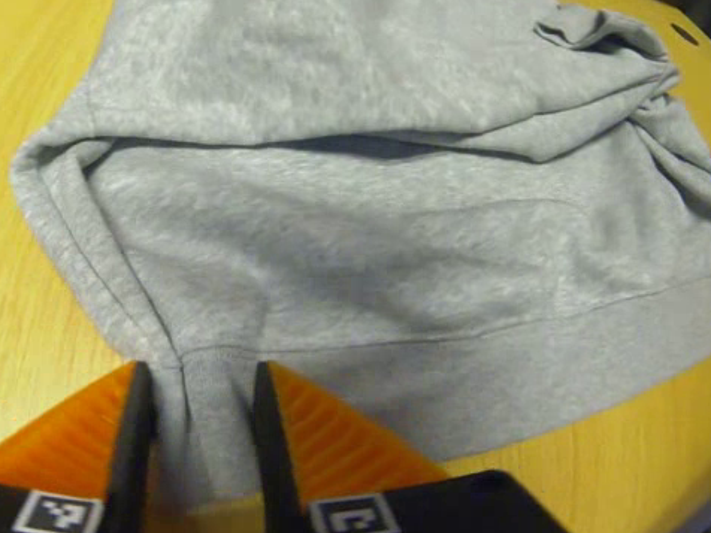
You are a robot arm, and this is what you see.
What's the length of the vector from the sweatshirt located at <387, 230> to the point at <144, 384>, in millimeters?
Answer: approximately 104 mm
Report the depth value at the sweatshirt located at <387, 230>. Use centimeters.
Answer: approximately 17.9 cm
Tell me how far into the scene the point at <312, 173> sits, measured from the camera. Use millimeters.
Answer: approximately 187 mm
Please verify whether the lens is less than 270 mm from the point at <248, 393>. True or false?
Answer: true
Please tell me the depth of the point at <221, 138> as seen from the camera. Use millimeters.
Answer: approximately 179 mm
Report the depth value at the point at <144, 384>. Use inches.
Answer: approximately 4.8 in
